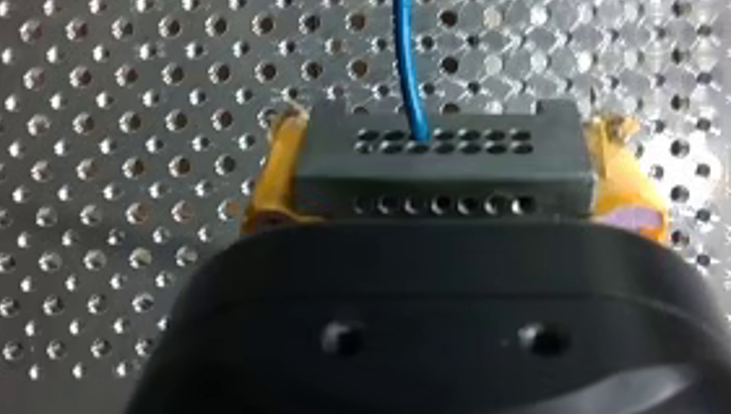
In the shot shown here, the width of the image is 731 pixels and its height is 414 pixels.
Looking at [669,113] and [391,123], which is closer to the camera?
[391,123]

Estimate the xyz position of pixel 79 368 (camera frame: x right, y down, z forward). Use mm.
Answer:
(-129, 73, 367)

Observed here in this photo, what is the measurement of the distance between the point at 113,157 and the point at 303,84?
90mm

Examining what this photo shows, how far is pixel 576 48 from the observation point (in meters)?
0.331

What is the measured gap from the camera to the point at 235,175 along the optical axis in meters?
0.349

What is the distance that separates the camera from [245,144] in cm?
34.9

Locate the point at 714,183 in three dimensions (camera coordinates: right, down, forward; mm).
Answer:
(154, -10, 335)

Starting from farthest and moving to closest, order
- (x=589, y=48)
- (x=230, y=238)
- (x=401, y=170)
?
1. (x=230, y=238)
2. (x=589, y=48)
3. (x=401, y=170)

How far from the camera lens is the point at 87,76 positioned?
0.350 meters

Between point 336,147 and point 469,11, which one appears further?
point 469,11

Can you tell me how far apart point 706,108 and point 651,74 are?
2.8 cm

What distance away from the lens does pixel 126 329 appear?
363 millimetres

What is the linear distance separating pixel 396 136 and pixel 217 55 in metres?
0.238

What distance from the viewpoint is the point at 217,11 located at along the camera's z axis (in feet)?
1.115

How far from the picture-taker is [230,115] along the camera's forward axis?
350mm

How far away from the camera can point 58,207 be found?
1.170ft

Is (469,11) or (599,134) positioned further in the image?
(469,11)

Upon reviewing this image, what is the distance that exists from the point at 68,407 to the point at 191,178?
0.119 m

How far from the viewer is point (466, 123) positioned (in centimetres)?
12.1

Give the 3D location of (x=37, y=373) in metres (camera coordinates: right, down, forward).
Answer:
(-0.148, 0.075, 0.369)

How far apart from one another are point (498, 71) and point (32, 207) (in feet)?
0.703

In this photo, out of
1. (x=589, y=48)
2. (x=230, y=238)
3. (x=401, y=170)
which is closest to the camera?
(x=401, y=170)
